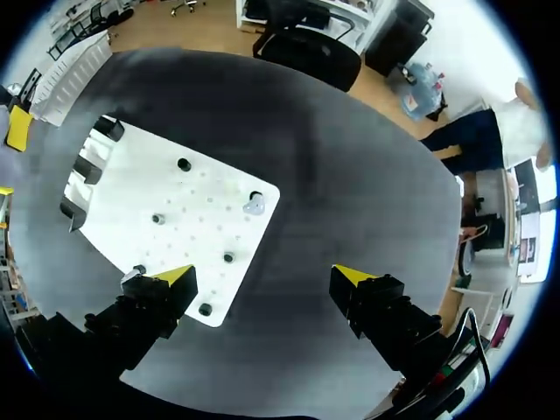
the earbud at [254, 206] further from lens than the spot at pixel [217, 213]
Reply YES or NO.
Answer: NO.
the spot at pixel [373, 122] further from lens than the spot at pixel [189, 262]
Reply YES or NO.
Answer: YES.
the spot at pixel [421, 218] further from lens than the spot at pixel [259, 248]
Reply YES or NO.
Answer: YES.
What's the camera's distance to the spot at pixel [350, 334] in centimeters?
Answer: 17.3
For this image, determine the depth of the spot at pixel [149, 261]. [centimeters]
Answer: 15.7
